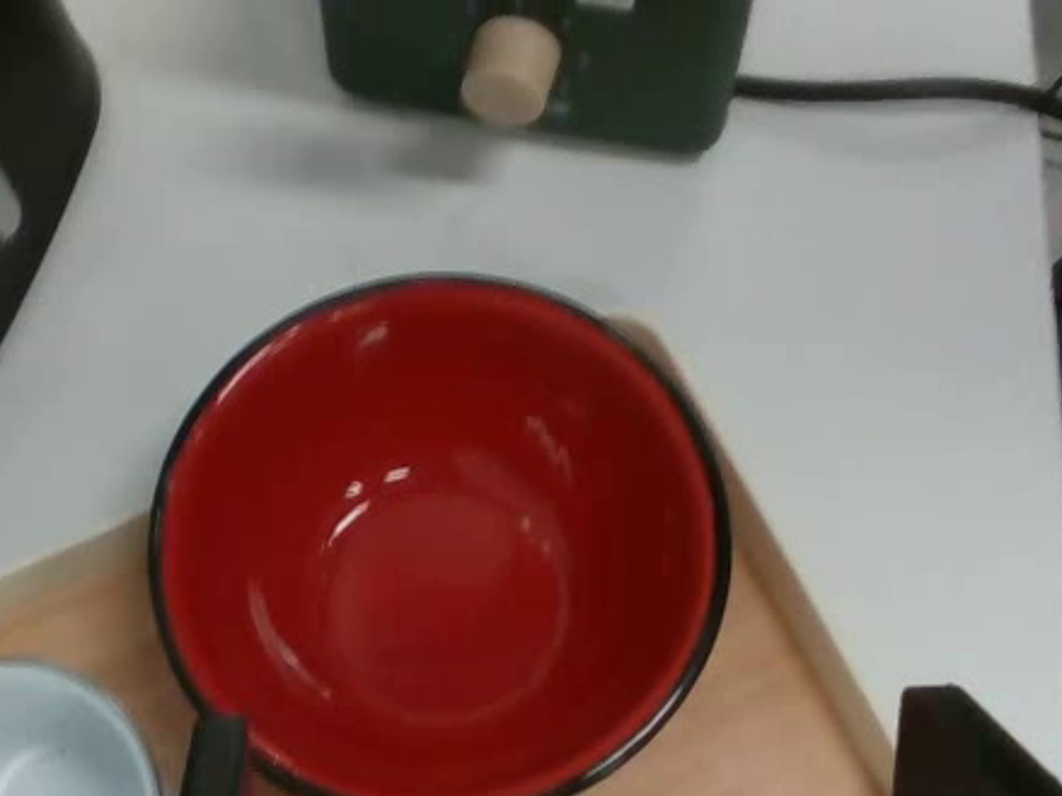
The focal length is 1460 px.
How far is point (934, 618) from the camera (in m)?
0.439
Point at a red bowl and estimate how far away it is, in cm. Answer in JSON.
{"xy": [443, 528], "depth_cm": 44.3}
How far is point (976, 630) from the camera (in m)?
0.436
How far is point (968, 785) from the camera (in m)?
0.158
